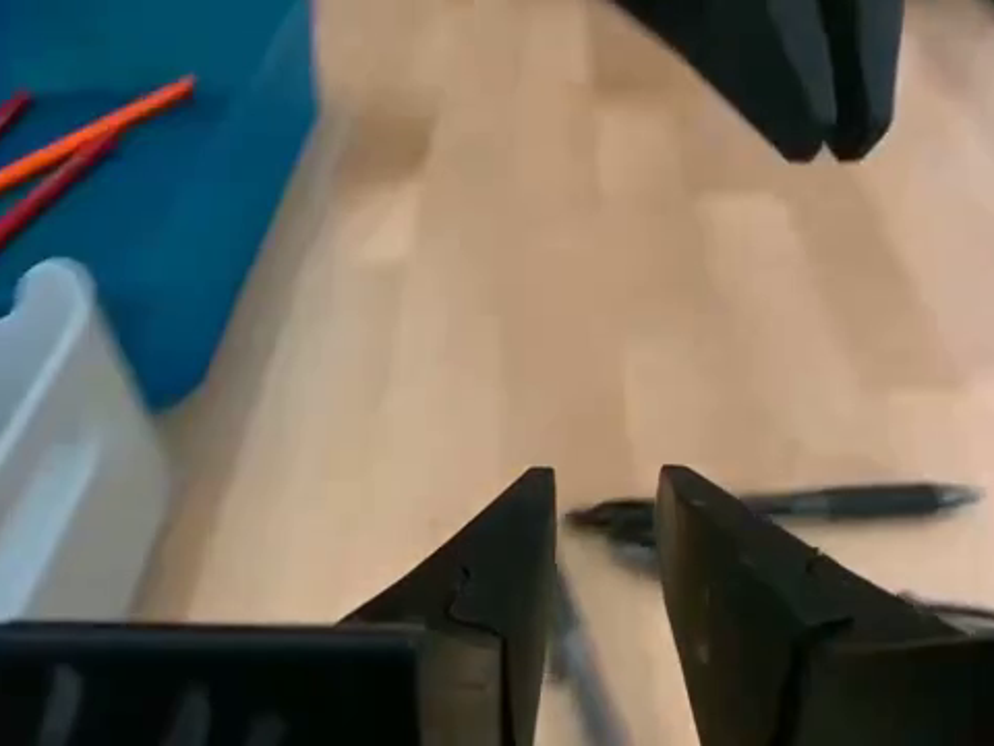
<question>Which side of the frame, right or left, is free of the red pencil at (x=46, y=193)?</question>
<answer>right</answer>
<question>Gripper's leading side when heading for the red pencil at (x=46, y=193), camera view: right or left?</question>
<answer>left</answer>
<question>From the camera's view, which side of the gripper, right or left, is opposite the side the orange pencil at (x=174, y=92) is on?</question>
<answer>right</answer>
